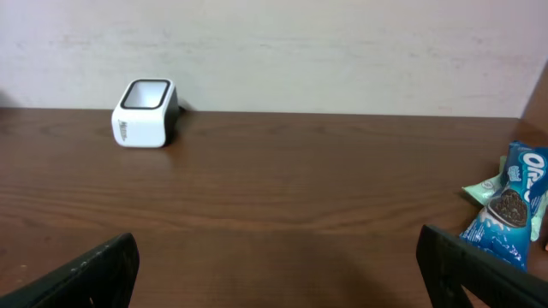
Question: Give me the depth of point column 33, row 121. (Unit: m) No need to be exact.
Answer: 0.57 m

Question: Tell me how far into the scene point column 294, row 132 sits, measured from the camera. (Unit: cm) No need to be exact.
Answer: 54 cm

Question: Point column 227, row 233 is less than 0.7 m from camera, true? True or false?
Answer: true

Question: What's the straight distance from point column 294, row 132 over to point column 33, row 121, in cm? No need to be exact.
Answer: 54 cm

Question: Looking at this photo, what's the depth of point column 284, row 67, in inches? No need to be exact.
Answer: 22 in

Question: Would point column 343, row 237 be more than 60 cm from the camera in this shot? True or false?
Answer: false

